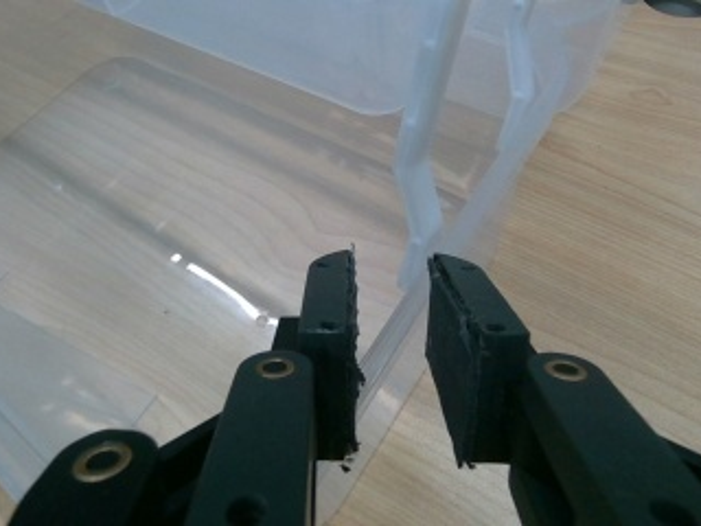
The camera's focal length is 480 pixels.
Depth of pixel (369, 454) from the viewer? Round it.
About 19 cm from the camera.
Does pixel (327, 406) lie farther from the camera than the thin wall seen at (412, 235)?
No.
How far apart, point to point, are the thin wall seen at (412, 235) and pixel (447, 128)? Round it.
9 cm or so.
